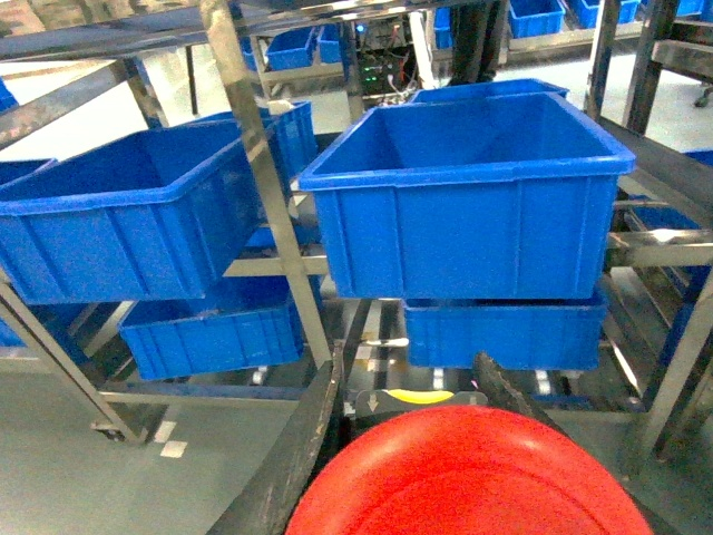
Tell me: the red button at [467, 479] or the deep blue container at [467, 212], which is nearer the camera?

the red button

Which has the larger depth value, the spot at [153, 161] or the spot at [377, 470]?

the spot at [153, 161]

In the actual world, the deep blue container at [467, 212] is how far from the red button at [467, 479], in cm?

46.8 centimeters

